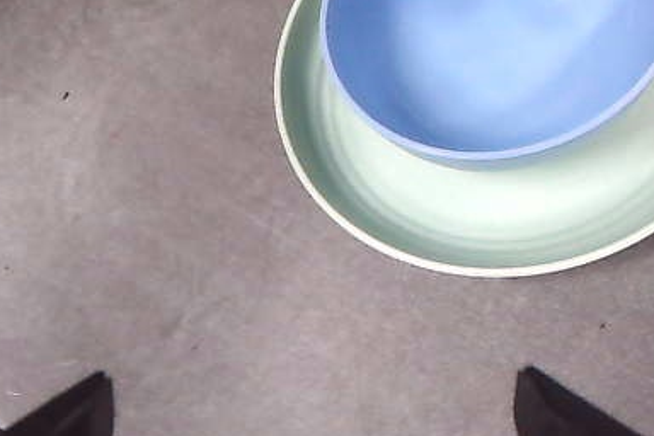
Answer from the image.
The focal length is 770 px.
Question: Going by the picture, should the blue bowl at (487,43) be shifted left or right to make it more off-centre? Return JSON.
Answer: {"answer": "right"}

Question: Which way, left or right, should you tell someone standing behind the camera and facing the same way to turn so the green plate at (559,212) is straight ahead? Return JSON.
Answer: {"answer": "right"}

